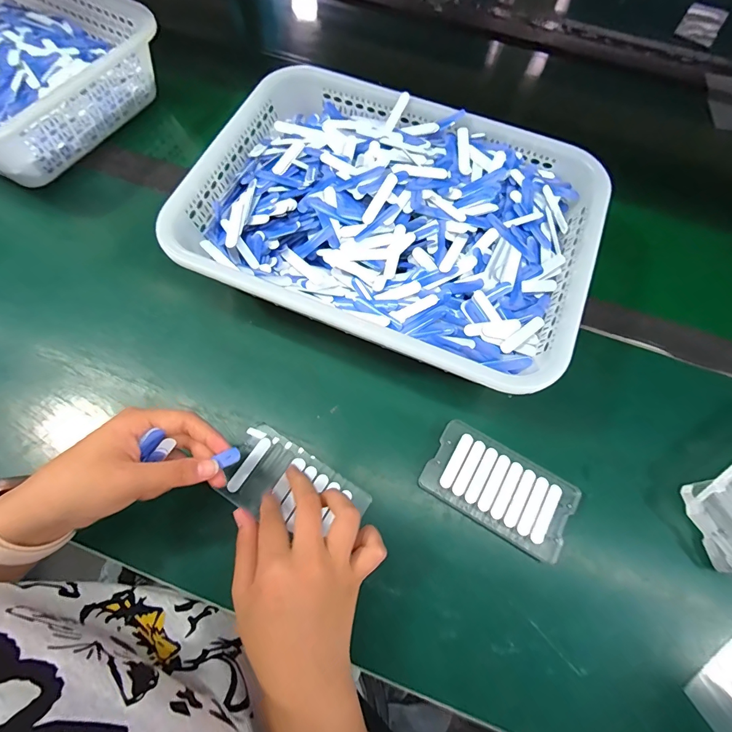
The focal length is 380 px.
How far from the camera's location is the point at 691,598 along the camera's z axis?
30.8 centimetres

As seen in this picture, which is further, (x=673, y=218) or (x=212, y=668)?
(x=673, y=218)

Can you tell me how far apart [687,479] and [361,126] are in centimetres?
46.2

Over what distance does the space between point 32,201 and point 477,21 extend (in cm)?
65.3

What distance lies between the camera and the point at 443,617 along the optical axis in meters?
0.301

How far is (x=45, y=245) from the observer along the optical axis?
1.370ft

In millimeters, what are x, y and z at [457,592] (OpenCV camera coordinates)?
(73, 181, 306)

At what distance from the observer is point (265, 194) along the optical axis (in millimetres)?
359

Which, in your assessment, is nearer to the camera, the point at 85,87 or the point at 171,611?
the point at 171,611

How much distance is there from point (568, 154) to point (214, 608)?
50.6 centimetres

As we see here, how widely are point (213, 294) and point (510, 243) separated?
0.291 meters

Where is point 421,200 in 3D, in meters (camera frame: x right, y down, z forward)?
(0.051, -0.153, 0.353)

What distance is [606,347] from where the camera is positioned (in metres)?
0.384

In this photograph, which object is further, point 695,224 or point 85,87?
point 695,224

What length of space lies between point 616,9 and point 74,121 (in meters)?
0.789

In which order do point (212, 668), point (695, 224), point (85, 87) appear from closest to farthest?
point (212, 668) < point (85, 87) < point (695, 224)

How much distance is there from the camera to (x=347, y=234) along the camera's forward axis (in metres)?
0.356

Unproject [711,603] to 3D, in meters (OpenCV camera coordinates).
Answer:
(0.276, 0.190, 0.305)

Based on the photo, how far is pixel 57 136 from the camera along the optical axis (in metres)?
0.405

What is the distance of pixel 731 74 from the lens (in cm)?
53.5

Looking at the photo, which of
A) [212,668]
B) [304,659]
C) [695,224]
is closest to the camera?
[304,659]

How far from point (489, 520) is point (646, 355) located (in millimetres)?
234

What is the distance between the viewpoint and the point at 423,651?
29.1 centimetres
